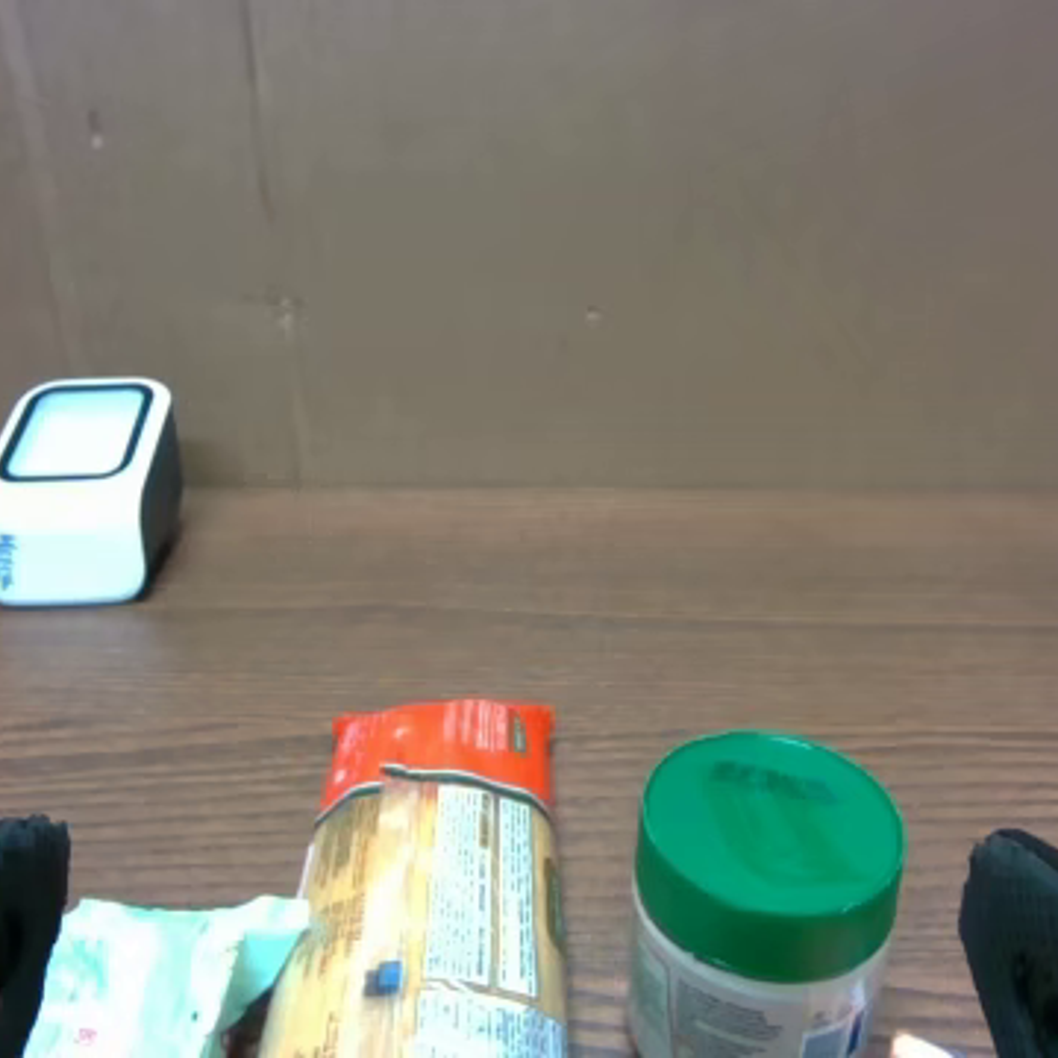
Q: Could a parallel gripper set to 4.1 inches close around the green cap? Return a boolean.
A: true
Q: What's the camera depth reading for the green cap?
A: 9.2 inches
